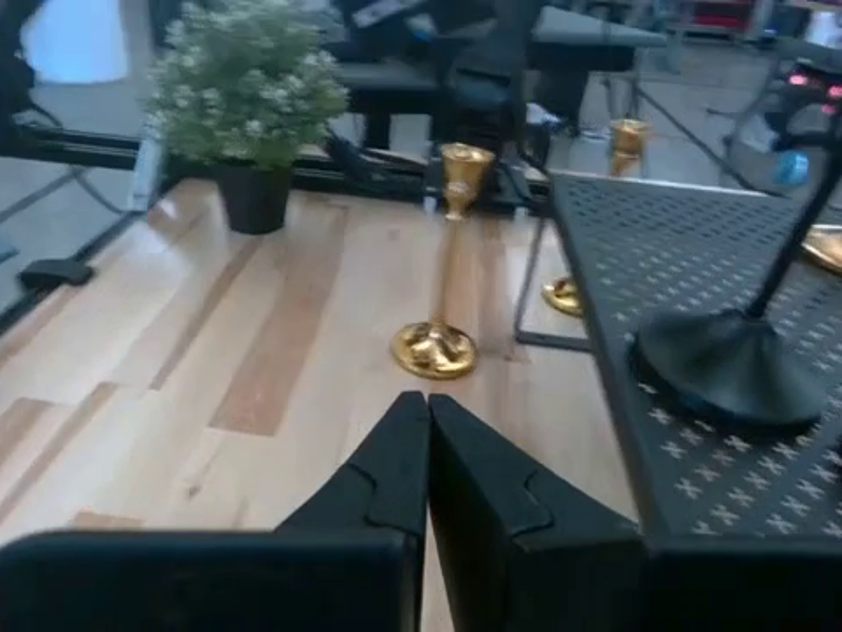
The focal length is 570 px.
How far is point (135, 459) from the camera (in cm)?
34.8
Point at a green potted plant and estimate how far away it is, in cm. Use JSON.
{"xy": [249, 93], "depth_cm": 48.5}
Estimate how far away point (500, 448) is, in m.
0.08
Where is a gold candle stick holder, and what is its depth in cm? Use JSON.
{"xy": [432, 344], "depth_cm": 44.1}
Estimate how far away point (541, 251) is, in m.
0.61
